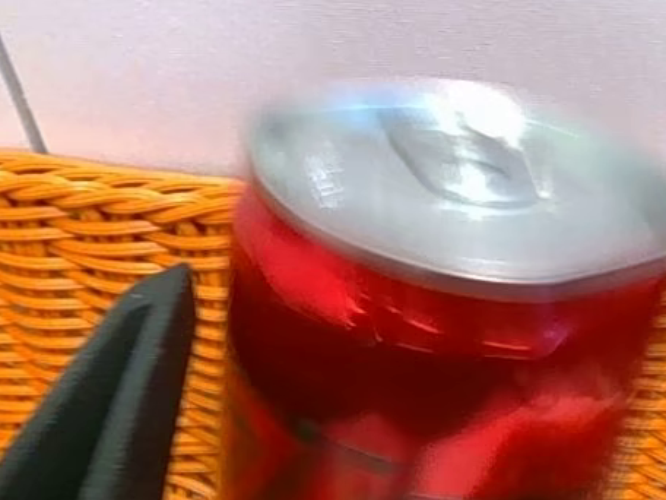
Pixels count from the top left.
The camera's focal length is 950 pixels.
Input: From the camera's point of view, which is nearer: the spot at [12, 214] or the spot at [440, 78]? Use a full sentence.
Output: Of the spot at [12, 214] and the spot at [440, 78], the one in front from the camera's view is the spot at [440, 78].
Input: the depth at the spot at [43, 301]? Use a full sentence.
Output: Seen from the camera, the spot at [43, 301] lies at a depth of 24.8 cm.
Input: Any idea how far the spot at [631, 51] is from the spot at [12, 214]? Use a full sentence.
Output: The vector from the spot at [631, 51] to the spot at [12, 214] has a length of 14.7 cm.
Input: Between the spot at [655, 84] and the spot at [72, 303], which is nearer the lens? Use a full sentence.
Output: Depth-wise, of the spot at [72, 303] and the spot at [655, 84], the nearer is the spot at [655, 84].
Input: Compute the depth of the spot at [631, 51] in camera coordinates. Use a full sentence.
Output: The depth at the spot at [631, 51] is 18.8 cm.
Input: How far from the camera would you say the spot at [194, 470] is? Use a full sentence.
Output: The picture puts the spot at [194, 470] at a depth of 26.6 cm.
